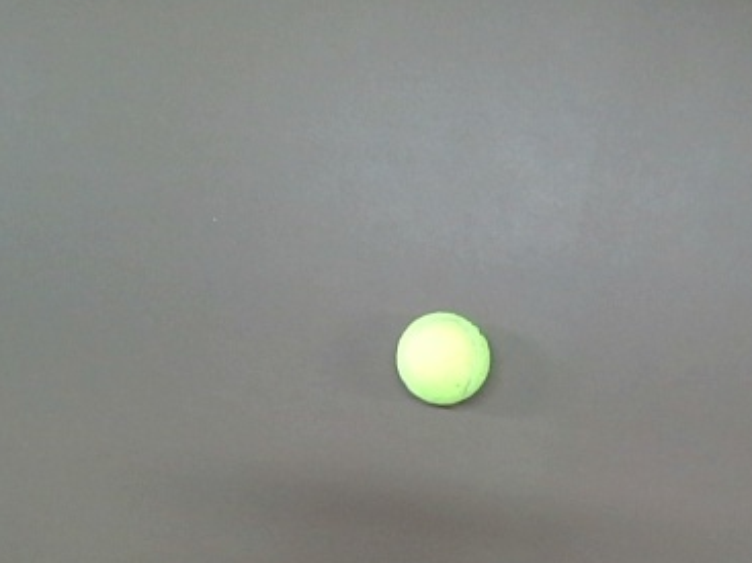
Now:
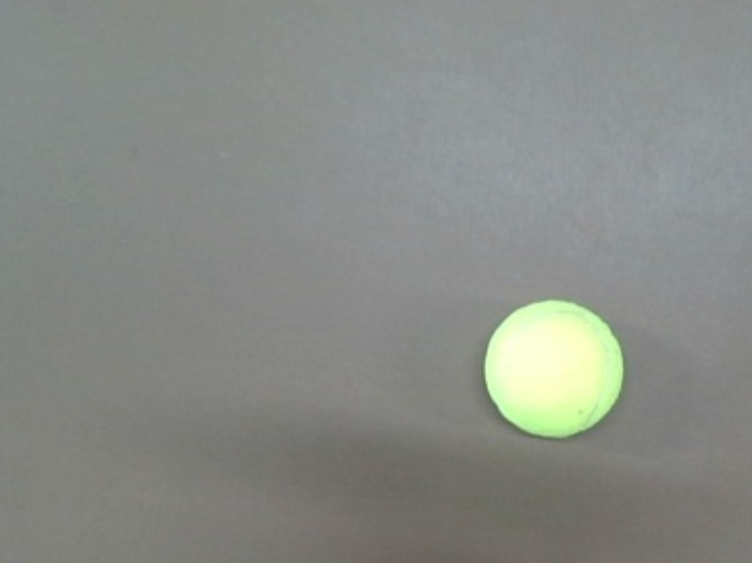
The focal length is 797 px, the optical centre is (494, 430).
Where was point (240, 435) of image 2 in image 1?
[226, 415]
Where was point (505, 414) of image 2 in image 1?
[409, 388]
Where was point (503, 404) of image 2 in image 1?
[407, 379]
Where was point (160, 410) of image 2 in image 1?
[168, 400]
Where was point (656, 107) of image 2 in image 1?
[502, 175]
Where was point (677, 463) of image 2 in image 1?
[535, 421]
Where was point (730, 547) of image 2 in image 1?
[577, 479]
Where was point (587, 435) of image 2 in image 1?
[468, 402]
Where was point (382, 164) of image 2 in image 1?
[316, 222]
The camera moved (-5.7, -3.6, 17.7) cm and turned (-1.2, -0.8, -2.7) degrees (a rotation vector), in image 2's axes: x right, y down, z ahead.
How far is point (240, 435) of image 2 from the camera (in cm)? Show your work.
Match in image 1: (226, 415)
Lens distortion: small
Without the rotation = (226, 415) rotated by (1.2, 0.8, 2.7) degrees = (240, 386)
Disparity in y = 386 - 435 = -49 px
Pixels from centre = 386 - 430 = -44 px
Depth = (focal length × move down - pixels from centre × move ahead) / disparity = (797 × (-3.6) - (-44) × 17.7) / (-49) = (-2869.2 - (-778.8)) / (-49) = -2090.4 / (-49) = 42.7 cm
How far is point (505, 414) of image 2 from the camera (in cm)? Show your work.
Match in image 1: (409, 388)
Lens distortion: small
Without the rotation = (409, 388) rotated by (1.2, 0.8, 2.7) degrees = (423, 368)
Disparity in x = 423 - 505 = -82 px
Pixels from centre = 423 - 494 = -71 px
Depth = (focal length × move right - pixels from centre × move ahead) / disparity = (797 × (-5.7) - (-71) × 17.7) / (-82) = (-4542.9 - (-1256.7)) / (-82) = -3286.2 / (-82) = 40.1 cm
